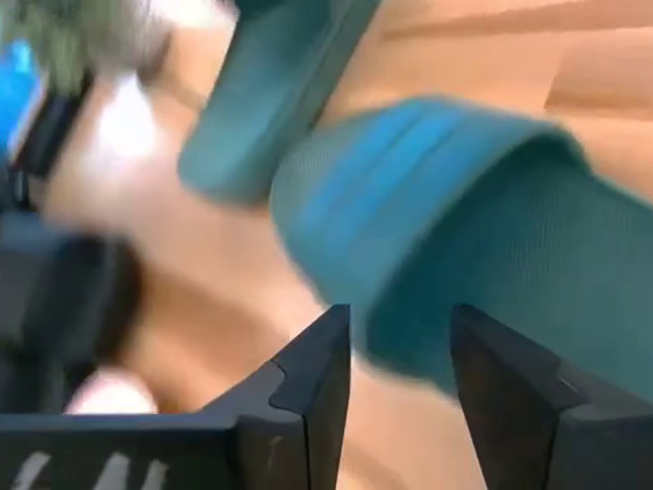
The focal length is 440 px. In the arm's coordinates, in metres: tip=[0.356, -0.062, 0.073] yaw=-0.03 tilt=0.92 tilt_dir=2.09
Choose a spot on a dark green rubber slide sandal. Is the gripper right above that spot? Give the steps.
Dark green rubber slide sandal: at (295, 34)
Spot straight below the gripper: (511, 362)
Error right in the picture ~ -0.101 m
Error up in the picture ~ 0.209 m
Picture right, in the arm's axes = (cos(yaw), sin(yaw)) = (cos(-0.03), sin(-0.03)) = (1.000, -0.030)
Picture up, in the arm's axes = (-sin(yaw), cos(yaw)) = (0.030, 1.000)
Move = error right * picture right + error up * picture up = -0.101 * (1.000, -0.030) + 0.209 * (0.030, 1.000) = (-0.095, 0.212) m
Target = tip + move = (0.356, -0.062) + (-0.095, 0.212) = (0.261, 0.150) m
Length of the move = sqrt((-0.095)**2 + 0.212**2) = 0.232 m
Lined up (within 0.02 m)? 0.232 >= 0.02, so no
